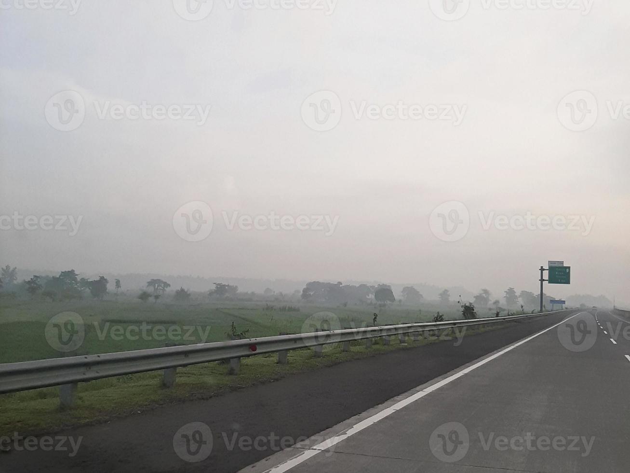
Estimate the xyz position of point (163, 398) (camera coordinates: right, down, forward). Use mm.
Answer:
(-2353, 2514, 8641)

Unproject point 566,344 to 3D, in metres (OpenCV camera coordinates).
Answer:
(11.08, 4.76, 24.55)

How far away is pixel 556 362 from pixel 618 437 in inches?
399

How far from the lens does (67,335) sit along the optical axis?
3881 cm

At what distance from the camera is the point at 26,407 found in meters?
7.71

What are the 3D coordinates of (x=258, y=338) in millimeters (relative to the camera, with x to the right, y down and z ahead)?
(-1144, 2059, 11312)

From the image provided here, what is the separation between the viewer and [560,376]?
13438 millimetres

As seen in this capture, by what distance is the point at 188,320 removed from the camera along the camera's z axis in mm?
61312

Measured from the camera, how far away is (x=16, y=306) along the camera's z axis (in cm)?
7412

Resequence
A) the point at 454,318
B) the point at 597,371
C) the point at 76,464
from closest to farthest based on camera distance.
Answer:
the point at 76,464, the point at 597,371, the point at 454,318

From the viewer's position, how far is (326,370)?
42.5 feet

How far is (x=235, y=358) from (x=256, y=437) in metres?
4.60

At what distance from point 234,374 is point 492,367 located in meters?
7.35

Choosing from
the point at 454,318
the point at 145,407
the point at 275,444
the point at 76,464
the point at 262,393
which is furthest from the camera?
the point at 454,318

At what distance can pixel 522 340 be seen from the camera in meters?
27.0

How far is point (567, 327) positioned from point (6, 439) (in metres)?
44.3

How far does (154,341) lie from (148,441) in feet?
84.8

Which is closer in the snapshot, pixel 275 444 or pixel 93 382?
pixel 275 444

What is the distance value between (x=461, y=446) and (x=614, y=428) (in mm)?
2791

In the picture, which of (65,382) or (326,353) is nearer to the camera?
(65,382)

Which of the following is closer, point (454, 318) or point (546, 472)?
point (546, 472)

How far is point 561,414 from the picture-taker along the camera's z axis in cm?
865

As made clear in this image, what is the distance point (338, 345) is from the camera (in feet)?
59.6
